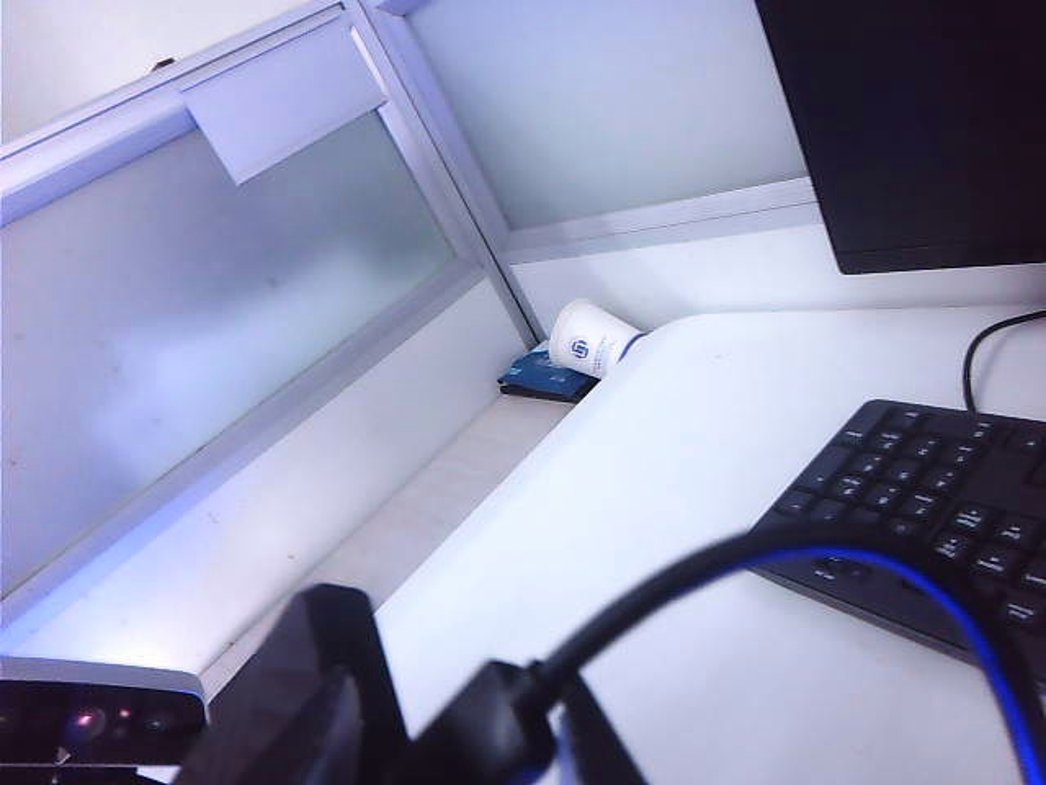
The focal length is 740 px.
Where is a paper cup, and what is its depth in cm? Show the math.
Pixel: (592, 342)
Opposite edges: (575, 370), (607, 313)
Size in pixels = √((607 - 575)² + (370 - 313)²) = 65 px
True size ≈ 6.5 cm
Distance = focal length × true size / size in pixels = 740 × 6.5 / 65 = 74.0 cm
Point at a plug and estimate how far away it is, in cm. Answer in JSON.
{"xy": [499, 712], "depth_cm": 9.5}
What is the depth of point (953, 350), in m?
0.48
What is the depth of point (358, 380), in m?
0.76
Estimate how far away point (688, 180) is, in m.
0.62
